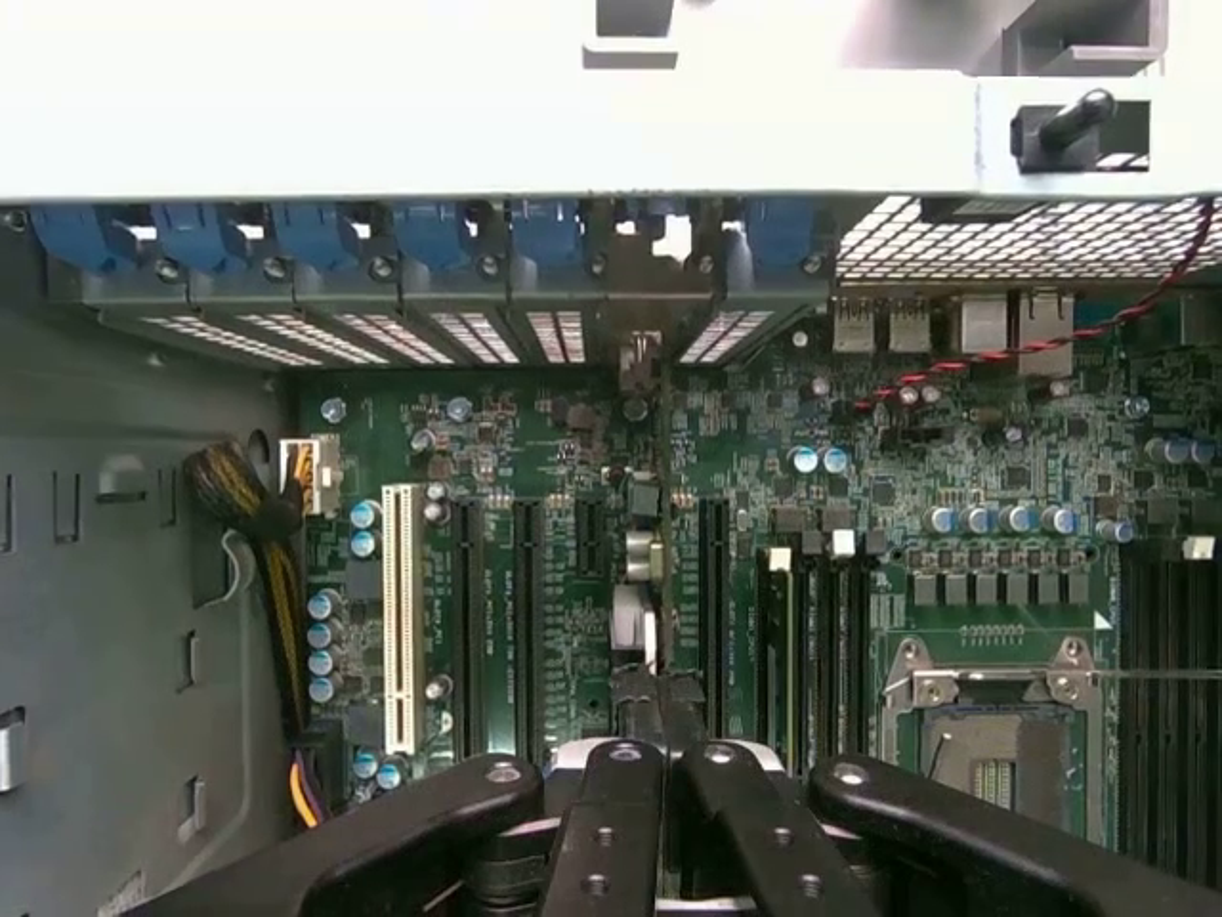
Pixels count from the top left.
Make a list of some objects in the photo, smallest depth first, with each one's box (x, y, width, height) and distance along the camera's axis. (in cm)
blue plastic clip: [31, 204, 106, 71], 12.9 cm
blue plastic clip: [153, 204, 95, 71], 13.0 cm
blue plastic clip: [271, 203, 90, 68], 13.0 cm
blue plastic clip: [512, 201, 70, 66], 13.0 cm
blue plastic clip: [391, 203, 79, 68], 13.0 cm
blue plastic clip: [745, 199, 72, 68], 13.1 cm
white expansion slot: [382, 485, 42, 270], 23.8 cm
black memory slot: [575, 497, 32, 82], 24.2 cm
blue cylindrical capacitor: [307, 588, 35, 33], 24.3 cm
blue cylindrical capacitor: [349, 501, 33, 28], 24.3 cm
blue cylindrical capacitor: [349, 529, 29, 31], 24.3 cm
blue cylindrical capacitor: [351, 749, 29, 30], 24.4 cm
blue cylindrical capacitor: [819, 447, 29, 29], 24.6 cm
green motherboard: [298, 313, 922, 531], 24.6 cm
black memory slot: [697, 499, 32, 237], 24.7 cm
black memory slot: [453, 499, 34, 259], 24.7 cm
black memory slot: [512, 499, 32, 265], 24.9 cm
black memory slot: [813, 558, 31, 202], 25.1 cm
black memory slot: [842, 558, 32, 197], 25.1 cm
black memory slot: [1117, 544, 105, 344], 25.3 cm

